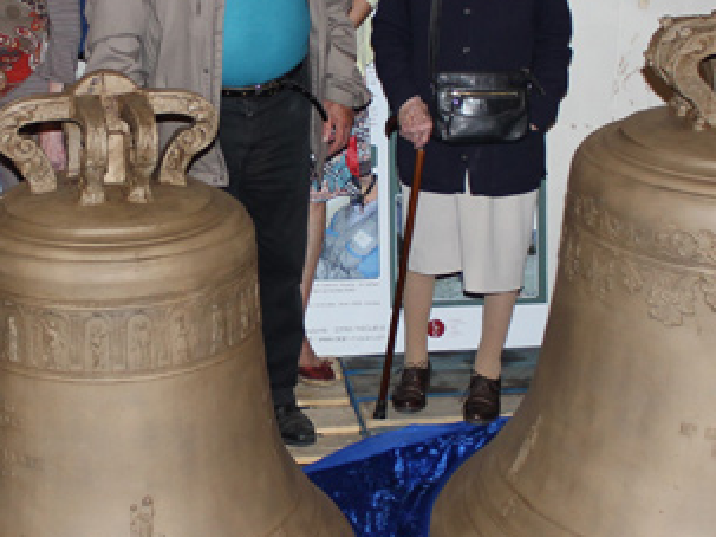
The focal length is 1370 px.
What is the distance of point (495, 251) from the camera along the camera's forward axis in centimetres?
469

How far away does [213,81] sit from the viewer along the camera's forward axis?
4.00 metres

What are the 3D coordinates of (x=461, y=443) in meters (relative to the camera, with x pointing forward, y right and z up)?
(4.33, 0.31, -0.54)

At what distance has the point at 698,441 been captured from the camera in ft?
9.95

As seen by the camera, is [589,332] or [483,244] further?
[483,244]

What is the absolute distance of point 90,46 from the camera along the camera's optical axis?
12.9 ft

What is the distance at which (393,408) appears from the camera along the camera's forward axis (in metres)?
4.82

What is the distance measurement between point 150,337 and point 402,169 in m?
2.11

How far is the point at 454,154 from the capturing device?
15.1 ft

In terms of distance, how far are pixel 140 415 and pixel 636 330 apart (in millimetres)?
1074

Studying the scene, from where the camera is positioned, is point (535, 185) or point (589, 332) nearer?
point (589, 332)

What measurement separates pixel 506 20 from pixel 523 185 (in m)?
0.55

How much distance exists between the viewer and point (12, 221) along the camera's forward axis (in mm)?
2772

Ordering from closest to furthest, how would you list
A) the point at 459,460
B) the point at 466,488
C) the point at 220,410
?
the point at 220,410 → the point at 466,488 → the point at 459,460

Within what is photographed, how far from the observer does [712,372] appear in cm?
298

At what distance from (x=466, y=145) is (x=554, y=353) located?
142 cm

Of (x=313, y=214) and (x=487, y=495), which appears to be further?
(x=313, y=214)

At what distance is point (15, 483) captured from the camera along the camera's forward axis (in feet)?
9.45

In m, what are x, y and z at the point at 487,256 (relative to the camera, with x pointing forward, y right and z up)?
(4.69, 0.43, 0.04)

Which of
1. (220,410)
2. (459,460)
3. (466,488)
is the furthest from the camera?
(459,460)

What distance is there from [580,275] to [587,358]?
0.61 feet

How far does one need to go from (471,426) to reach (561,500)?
4.03ft

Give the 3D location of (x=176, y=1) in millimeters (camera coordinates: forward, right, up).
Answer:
(3927, -526, 776)
